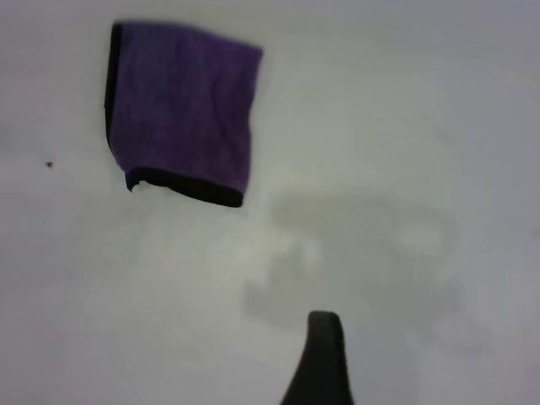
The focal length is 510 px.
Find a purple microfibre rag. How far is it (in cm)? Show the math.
Position in the image: (180, 92)
Endpoints: (105, 104), (248, 120)
Size in the image = √((248 − 105)² + (120 − 104)²) = 144 px
Physical size ≈ 10.8 cm
Depth = focal length × physical size ÷ size in the image = 510 × 10.8 ÷ 144 = 38.2 cm
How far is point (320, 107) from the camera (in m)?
0.399
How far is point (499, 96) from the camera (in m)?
0.403
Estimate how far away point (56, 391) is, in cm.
37.4
